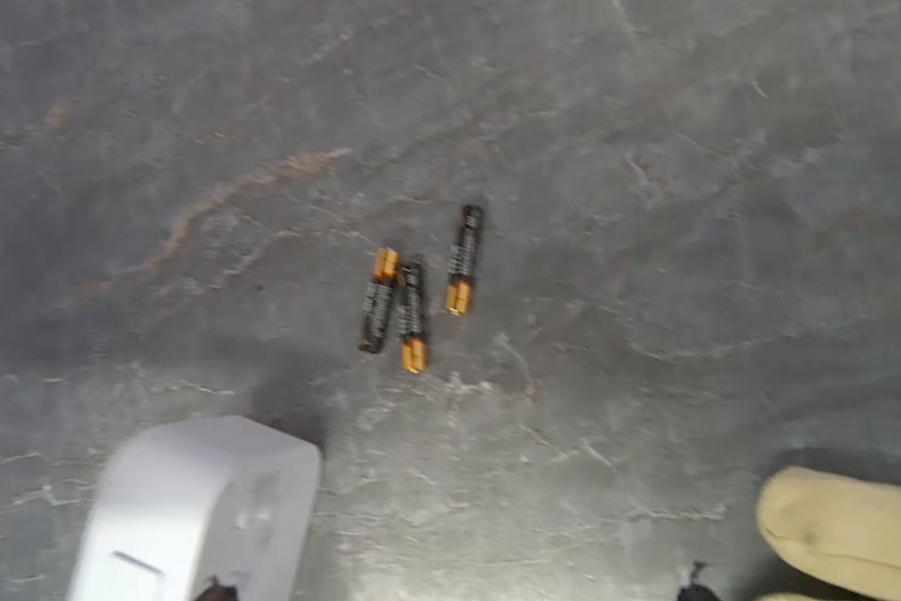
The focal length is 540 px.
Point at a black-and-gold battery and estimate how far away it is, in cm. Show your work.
Position in the image: (411, 275)
Opposite edges: (410, 261), (414, 371)
Size in the image = √((414 − 410)² + (371 − 261)²) = 110 px
Physical size ≈ 4.5 cm
Depth = focal length × physical size / size in the image = 540 × 4.5 / 110 = 22.1 cm
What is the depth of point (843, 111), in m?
0.206
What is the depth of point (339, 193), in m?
0.257
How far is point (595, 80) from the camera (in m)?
0.231
